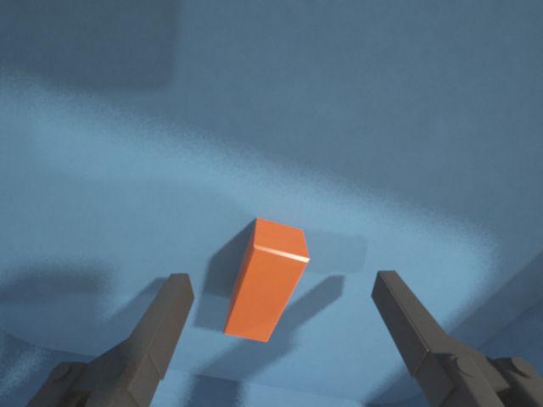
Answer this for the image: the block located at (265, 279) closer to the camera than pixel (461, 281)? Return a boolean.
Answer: true
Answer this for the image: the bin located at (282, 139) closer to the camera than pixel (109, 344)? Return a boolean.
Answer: true
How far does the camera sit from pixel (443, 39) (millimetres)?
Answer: 68 mm
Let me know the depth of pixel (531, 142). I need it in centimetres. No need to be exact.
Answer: 8 cm
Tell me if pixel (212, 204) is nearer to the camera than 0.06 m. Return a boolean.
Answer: false
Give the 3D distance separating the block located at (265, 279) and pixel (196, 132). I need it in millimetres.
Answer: 64 mm
